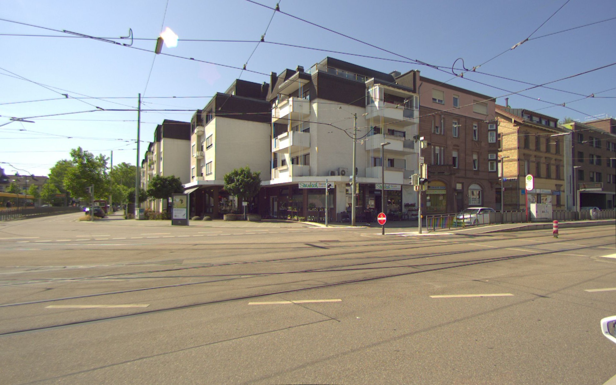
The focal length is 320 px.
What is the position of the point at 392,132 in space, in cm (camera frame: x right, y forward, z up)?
(829, 3182, 608)

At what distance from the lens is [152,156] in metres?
54.5

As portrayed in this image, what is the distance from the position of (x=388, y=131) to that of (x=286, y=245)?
75.2ft

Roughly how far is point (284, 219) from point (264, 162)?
363 inches

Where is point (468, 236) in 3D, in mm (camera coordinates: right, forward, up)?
(7529, 15019, -1894)

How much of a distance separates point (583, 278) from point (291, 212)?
24.5 m

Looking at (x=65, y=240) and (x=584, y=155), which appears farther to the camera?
(x=584, y=155)

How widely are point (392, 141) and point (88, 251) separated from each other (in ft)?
79.9

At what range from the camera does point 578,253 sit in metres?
9.49

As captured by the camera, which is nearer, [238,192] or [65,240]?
[65,240]

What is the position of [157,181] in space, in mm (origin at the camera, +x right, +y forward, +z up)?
(-14826, 30556, 1271)

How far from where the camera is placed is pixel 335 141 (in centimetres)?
2751

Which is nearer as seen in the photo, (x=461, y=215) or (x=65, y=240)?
(x=65, y=240)

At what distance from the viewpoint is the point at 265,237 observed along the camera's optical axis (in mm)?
14622

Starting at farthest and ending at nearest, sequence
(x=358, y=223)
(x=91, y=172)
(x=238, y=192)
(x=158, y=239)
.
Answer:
(x=91, y=172) → (x=238, y=192) → (x=358, y=223) → (x=158, y=239)

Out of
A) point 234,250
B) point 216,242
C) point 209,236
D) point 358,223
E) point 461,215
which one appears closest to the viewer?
point 234,250

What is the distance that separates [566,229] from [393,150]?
574 inches

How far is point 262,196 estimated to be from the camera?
3465 cm

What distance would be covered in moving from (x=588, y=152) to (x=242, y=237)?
6750cm

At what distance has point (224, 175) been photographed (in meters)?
28.3

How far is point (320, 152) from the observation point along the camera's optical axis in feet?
87.6

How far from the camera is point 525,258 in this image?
8901 millimetres

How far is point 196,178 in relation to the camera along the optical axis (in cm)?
3604
